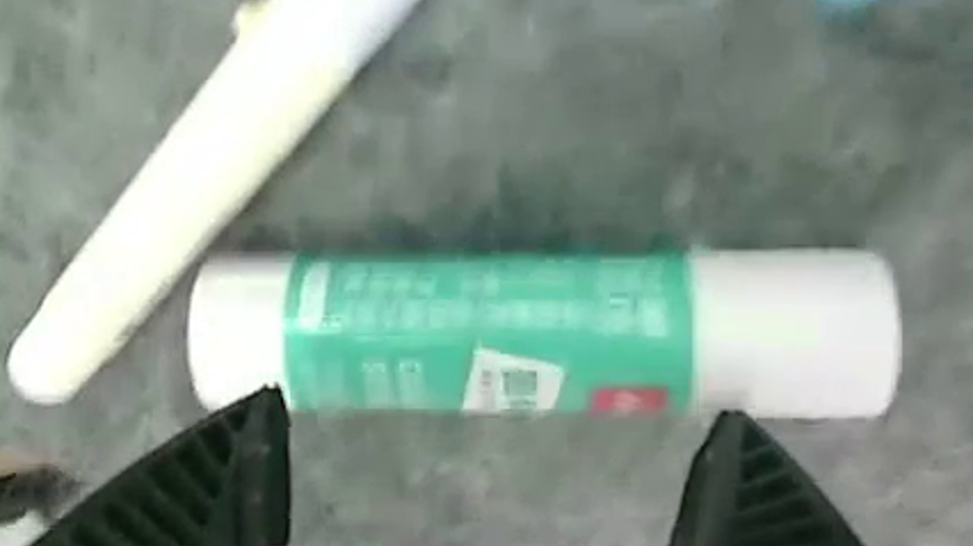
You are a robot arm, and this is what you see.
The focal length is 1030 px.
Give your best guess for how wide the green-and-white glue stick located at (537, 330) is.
22mm
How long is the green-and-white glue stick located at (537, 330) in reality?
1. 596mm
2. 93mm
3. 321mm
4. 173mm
2
